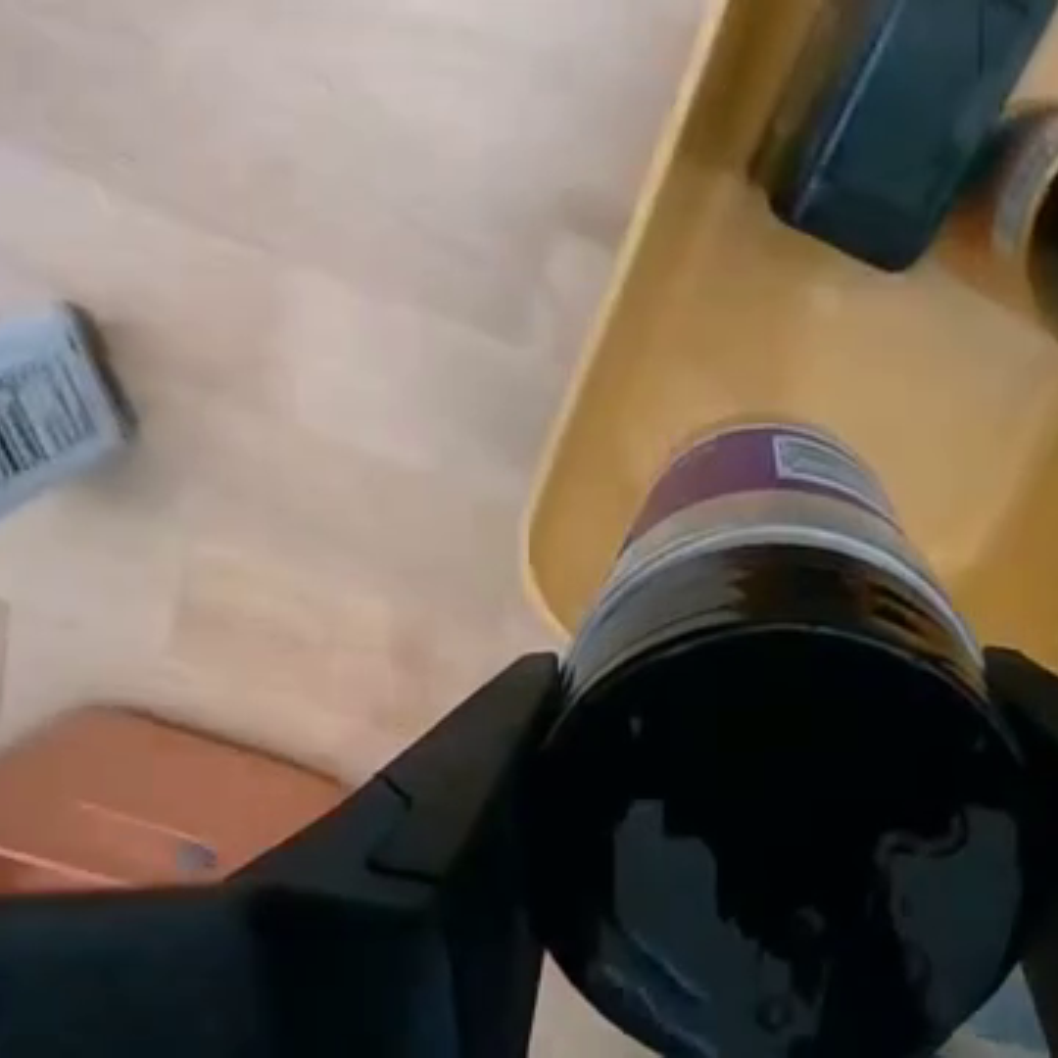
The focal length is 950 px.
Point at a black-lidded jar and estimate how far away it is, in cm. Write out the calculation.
Pixel: (777, 841)
Edges: (548, 739), (1006, 739)
Size in the image = 1006 - 548 = 458 px
Real size: about 3.7 cm
Distance from the camera = focal length * real size / size in the image = 950 * 3.7 / 458 = 7.7 cm
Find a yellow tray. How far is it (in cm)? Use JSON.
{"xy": [1012, 442], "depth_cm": 27.1}
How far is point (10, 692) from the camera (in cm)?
32.6
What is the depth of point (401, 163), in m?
0.250
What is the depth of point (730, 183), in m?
0.245
